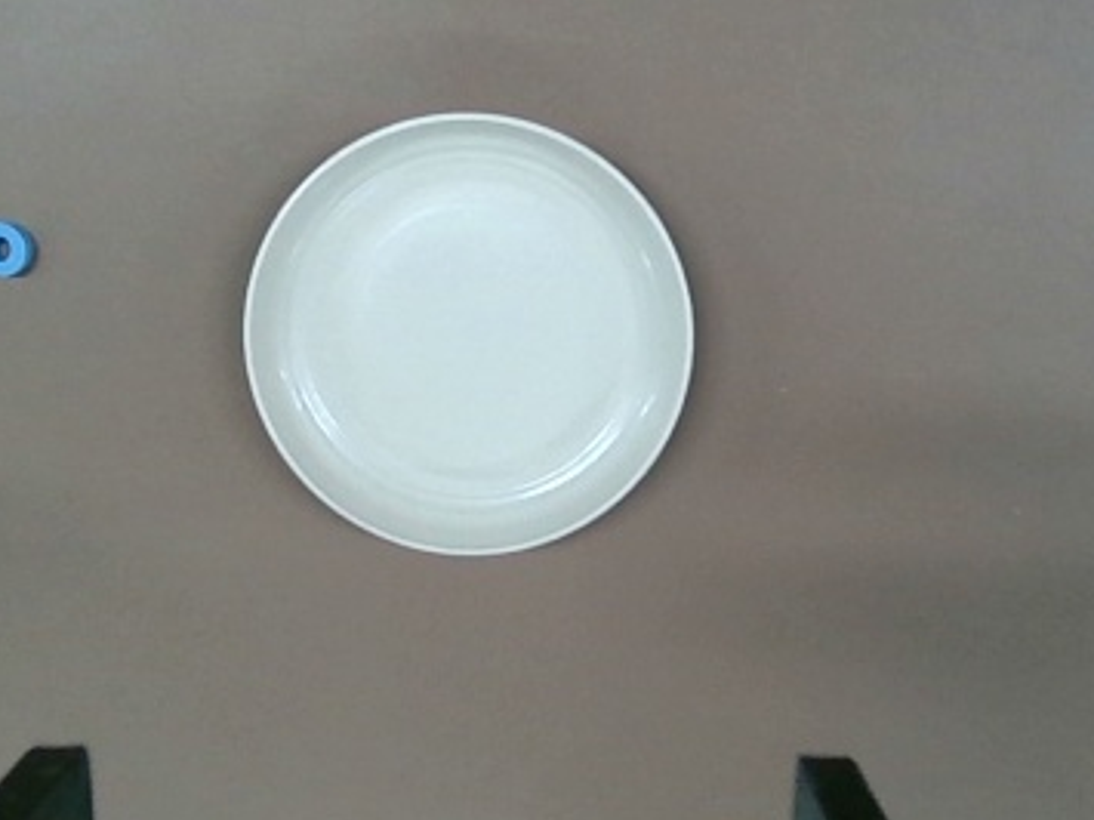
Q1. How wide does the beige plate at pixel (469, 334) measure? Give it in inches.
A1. roughly 7.9 in

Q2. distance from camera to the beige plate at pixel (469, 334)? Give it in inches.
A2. roughly 21.5 in

